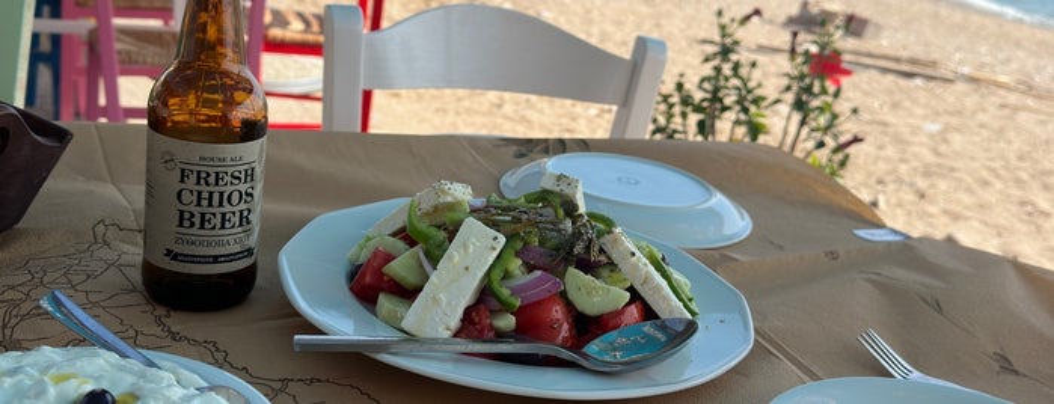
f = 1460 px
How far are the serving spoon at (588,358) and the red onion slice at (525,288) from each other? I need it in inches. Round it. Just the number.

2

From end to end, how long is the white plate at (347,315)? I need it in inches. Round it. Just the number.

9

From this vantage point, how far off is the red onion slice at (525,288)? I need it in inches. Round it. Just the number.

29

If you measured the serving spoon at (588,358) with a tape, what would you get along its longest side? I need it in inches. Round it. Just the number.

8

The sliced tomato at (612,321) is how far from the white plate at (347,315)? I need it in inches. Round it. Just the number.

5

